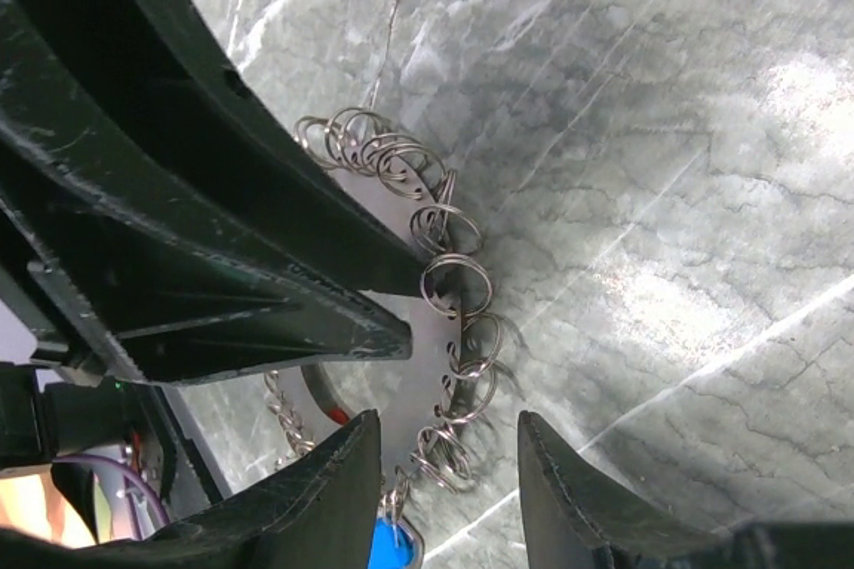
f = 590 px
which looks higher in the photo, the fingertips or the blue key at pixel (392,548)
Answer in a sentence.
In the photo, the fingertips appear higher than the blue key at pixel (392,548).

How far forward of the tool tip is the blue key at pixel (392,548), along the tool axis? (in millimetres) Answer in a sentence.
Looking down the gripper's axis, the fingertips are behind the blue key at pixel (392,548) by 7 mm.

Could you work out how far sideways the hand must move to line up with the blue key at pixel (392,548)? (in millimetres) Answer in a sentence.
The sideways correction needed to align the end effector with the blue key at pixel (392,548) is 25 mm to the left.

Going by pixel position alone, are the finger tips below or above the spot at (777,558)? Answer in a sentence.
In the photo, the finger tips are above the spot at (777,558).

